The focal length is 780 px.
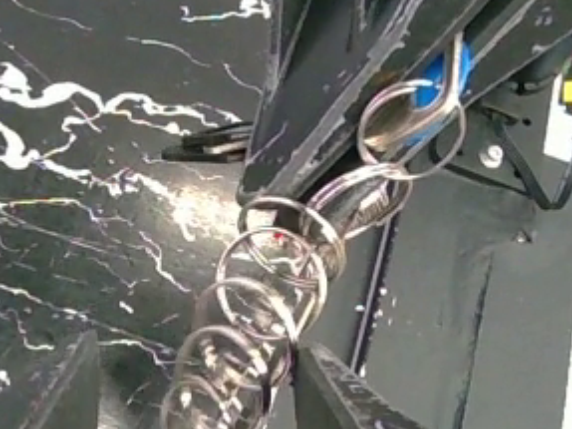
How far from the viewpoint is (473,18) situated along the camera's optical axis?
0.14 m

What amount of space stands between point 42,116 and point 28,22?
6.6cm

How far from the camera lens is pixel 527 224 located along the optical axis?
0.49m

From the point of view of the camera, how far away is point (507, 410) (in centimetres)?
43.9

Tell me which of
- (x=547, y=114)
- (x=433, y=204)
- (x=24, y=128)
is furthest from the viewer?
(x=547, y=114)

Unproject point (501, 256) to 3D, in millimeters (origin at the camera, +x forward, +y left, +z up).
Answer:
(479, -128, -26)

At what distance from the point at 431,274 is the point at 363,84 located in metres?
0.34

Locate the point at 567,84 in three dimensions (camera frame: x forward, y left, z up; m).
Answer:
(0.540, -0.185, 0.085)

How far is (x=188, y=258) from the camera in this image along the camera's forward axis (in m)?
0.43

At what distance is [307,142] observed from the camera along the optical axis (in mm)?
146

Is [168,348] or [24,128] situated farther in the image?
[24,128]

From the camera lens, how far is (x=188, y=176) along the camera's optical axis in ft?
1.48

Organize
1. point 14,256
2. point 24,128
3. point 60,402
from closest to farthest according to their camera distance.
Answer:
point 60,402, point 14,256, point 24,128

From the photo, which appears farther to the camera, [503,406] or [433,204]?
[433,204]

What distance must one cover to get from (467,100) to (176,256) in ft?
0.99

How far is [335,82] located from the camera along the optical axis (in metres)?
0.15

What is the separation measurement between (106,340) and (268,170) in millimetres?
274

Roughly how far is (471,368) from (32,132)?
282 millimetres

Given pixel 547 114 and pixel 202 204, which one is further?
pixel 547 114

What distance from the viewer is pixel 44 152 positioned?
434mm

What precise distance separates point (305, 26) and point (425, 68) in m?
0.03

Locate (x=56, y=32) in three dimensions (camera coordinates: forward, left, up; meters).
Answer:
(0.467, 0.140, 0.110)

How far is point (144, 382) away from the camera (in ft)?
1.30
